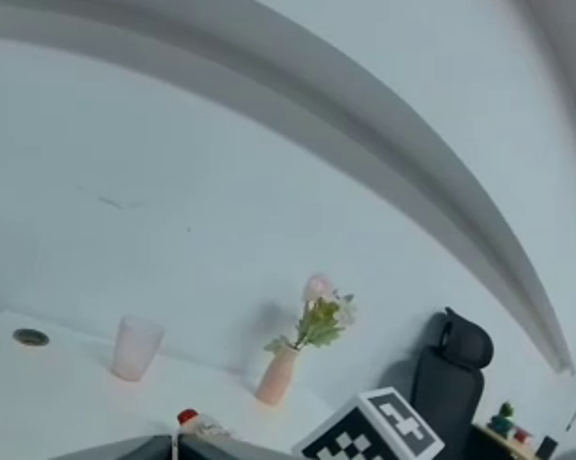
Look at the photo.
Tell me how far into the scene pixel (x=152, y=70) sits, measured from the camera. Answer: 53.6 centimeters
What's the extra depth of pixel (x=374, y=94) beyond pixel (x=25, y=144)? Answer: 28.5 centimeters
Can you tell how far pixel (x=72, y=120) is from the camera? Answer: 45.1 centimeters
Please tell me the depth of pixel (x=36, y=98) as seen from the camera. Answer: 41.1 centimeters
